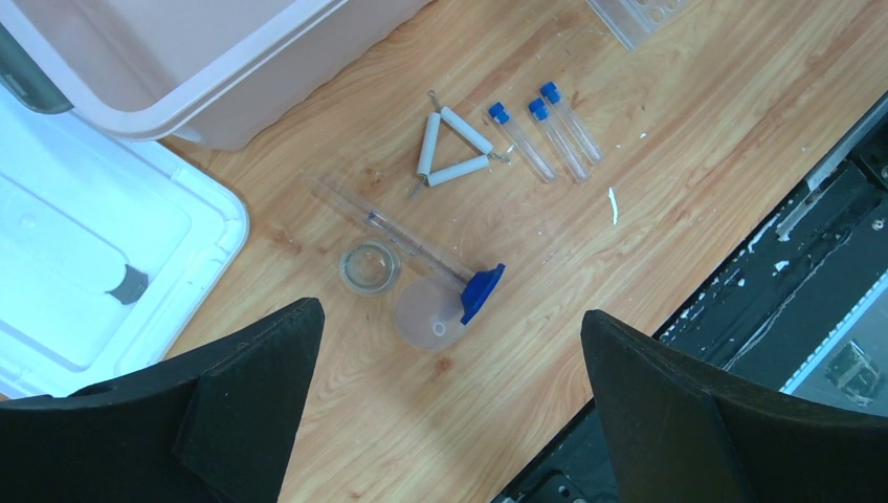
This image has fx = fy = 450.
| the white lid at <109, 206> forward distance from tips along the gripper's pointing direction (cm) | 17 |
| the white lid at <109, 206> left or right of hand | left |
